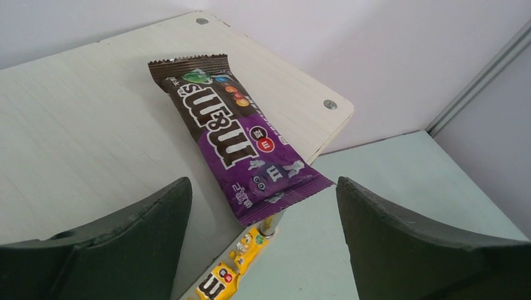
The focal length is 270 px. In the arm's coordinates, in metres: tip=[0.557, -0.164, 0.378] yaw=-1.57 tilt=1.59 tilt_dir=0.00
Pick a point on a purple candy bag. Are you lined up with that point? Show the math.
Purple candy bag: at (266, 178)
Where the gripper would land, going straight down: (263, 185)
Offset right in the picture ≈ 0.002 m
Offset up in the picture ≈ 0.005 m
Picture right, in the arm's axes = (cos(yaw), sin(yaw)) = (cos(-1.57), sin(-1.57)) = (0.001, -1.000)
Picture up, in the arm's axes = (-sin(yaw), cos(yaw)) = (1.000, 0.001)
Move = offset right × picture right + offset up × picture up = 0.002 × (0.001, -1.000) + 0.005 × (1.000, 0.001) = (0.005, -0.002) m
Target = tip + move = (0.557, -0.164) + (0.005, -0.002) = (0.562, -0.166) m
Length of the move = √(0.005² + (-0.002)²) = 0.005 m
Lined up (within 0.02 m)? 0.005 < 0.02, so yes
